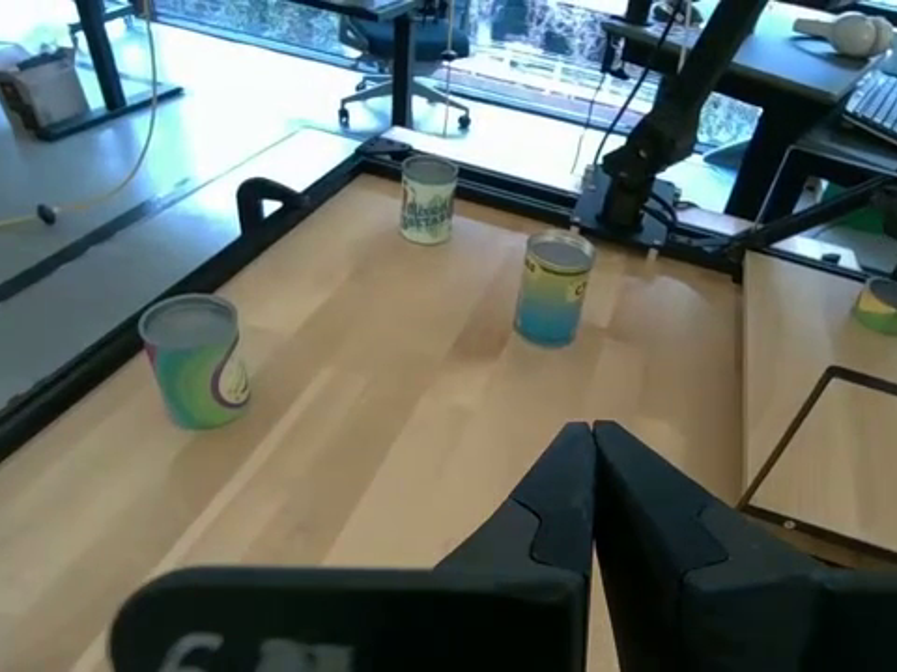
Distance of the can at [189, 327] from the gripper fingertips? ~42.3 centimetres
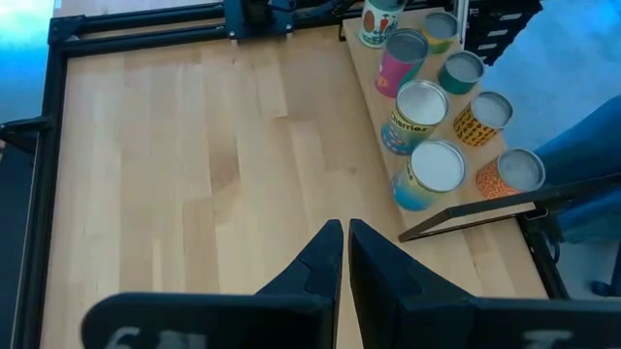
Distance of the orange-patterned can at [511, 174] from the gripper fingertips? ~39.8 centimetres
